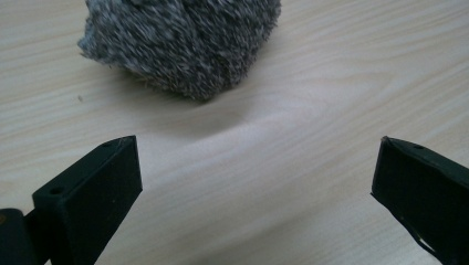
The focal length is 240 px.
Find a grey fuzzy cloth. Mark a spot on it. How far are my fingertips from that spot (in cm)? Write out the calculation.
Where the fingertips would meet: pixel (255, 148), depth ≈ 11.4 cm
Grey fuzzy cloth: pixel (186, 42), depth ≈ 11.6 cm
Forward = object depth - fingertip depth = 11.6 - 11.4 = 0.2 cm
Right of the fingertips ≈ -3.3 cm
Down from the fingertips ≈ -5.1 cm
Total distance = √(forward² + right² + down²) = √(0.2² + (-3.3)² + (-5.1)²) = 6.1 cm
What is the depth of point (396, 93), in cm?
16.7
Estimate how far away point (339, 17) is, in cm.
20.4
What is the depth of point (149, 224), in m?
0.125
